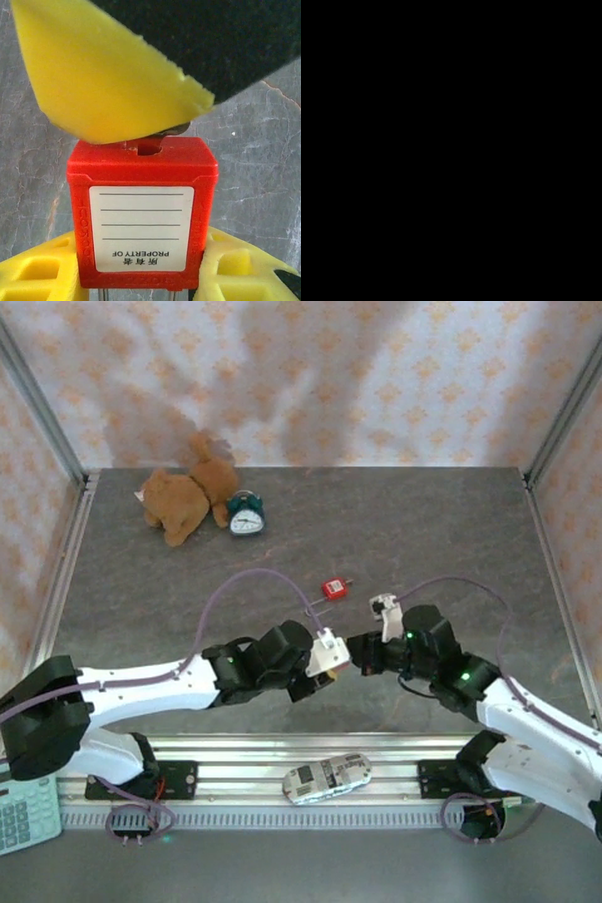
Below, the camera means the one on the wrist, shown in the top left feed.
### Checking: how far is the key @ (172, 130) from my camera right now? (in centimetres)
4.9 centimetres

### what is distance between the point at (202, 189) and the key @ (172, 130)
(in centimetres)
2.1 centimetres

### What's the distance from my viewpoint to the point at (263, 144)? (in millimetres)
193 millimetres

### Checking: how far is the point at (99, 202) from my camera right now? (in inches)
2.5 inches

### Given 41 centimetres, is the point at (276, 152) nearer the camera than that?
yes

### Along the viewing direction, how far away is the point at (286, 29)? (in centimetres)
3.6 centimetres

